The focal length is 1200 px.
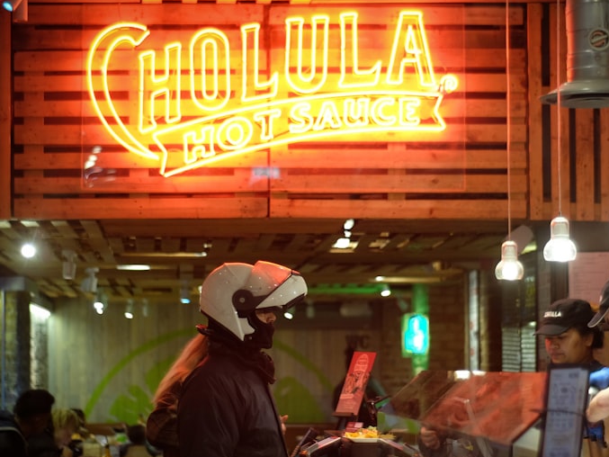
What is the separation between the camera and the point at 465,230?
9.43m

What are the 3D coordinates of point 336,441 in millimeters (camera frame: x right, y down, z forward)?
(184, 1213, 6836)

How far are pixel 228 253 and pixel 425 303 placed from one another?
581cm

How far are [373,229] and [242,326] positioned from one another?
4.77 meters

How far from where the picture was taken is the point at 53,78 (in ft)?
27.9

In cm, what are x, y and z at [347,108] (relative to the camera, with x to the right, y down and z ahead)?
(30, -85, 849)

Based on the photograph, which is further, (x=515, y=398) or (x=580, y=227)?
(x=580, y=227)

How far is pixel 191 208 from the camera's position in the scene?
8432 millimetres

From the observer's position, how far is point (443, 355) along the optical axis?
16.1m

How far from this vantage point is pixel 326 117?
847 cm

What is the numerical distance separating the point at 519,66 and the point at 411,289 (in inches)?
384

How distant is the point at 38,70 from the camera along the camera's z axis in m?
8.51

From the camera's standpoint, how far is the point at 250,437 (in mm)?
4644

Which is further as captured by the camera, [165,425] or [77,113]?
[77,113]

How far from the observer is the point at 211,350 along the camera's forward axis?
15.7ft

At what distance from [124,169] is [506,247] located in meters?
2.74

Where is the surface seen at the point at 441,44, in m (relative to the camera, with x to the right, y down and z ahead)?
(0.99, -1.33, 8.66)

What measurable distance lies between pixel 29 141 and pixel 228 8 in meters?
1.68

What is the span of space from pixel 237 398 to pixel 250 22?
4471mm

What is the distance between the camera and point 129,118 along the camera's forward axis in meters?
8.49

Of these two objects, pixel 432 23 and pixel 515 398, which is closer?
pixel 515 398

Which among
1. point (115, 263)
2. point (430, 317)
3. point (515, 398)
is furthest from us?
point (430, 317)

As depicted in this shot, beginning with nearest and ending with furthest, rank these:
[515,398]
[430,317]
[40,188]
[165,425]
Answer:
[515,398], [165,425], [40,188], [430,317]
